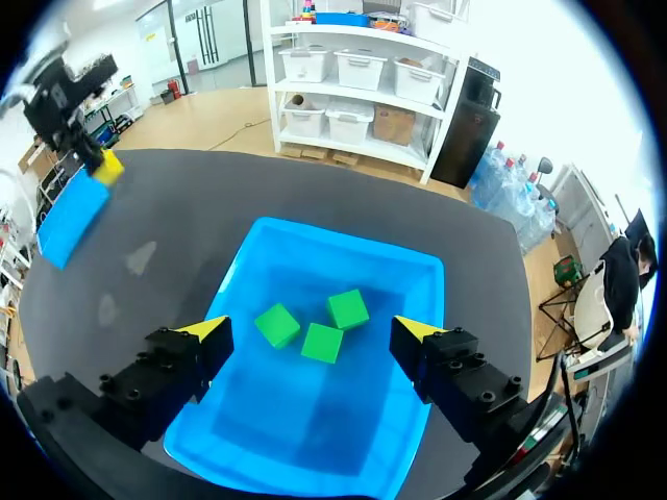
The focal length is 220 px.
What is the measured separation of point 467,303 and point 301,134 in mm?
1470

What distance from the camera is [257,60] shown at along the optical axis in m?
2.196

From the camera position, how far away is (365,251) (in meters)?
0.176

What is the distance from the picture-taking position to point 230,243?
0.858 feet

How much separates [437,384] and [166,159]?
55.7cm

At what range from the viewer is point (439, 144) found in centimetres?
112.6

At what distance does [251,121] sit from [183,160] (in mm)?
1862

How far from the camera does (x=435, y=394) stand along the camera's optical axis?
0.197 feet

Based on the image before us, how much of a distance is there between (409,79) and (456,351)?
1318 millimetres

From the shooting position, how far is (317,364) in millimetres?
183

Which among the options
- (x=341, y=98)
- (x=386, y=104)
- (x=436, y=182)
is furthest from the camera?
(x=436, y=182)

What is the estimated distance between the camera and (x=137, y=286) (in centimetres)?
22.1

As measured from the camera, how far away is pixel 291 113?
124.6 centimetres

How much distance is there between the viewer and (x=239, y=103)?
217.0cm

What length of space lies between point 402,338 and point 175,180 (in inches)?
16.72

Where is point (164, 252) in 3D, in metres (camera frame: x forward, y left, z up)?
(0.252, 0.218, -0.013)

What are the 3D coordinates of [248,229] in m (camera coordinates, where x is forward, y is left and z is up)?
(0.273, 0.092, 0.018)

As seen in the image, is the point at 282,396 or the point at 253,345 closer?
the point at 282,396

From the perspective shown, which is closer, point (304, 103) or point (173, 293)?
point (173, 293)

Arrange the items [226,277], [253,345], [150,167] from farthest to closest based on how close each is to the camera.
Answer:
[150,167]
[253,345]
[226,277]

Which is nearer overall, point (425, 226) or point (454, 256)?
point (454, 256)

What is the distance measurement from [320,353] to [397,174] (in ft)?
4.809

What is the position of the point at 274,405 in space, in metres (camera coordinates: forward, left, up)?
(0.159, 0.042, -0.149)
